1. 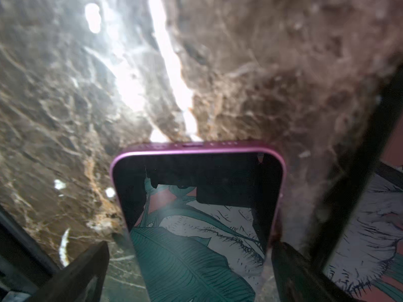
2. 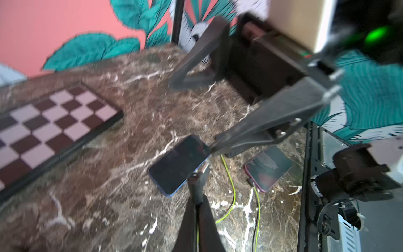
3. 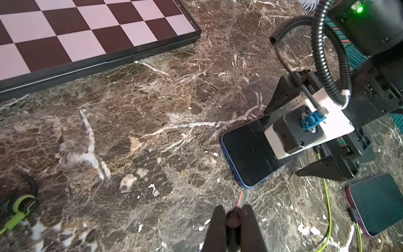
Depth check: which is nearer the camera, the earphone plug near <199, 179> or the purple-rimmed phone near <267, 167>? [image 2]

The earphone plug.

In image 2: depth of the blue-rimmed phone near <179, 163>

323mm.

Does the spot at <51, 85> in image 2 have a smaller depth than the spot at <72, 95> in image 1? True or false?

False.

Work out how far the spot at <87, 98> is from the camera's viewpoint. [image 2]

334mm.

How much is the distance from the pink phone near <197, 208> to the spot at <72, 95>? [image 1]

68mm.

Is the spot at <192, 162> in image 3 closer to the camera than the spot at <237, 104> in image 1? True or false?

False.

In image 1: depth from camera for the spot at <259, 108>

63mm.

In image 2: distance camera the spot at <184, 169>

317mm.

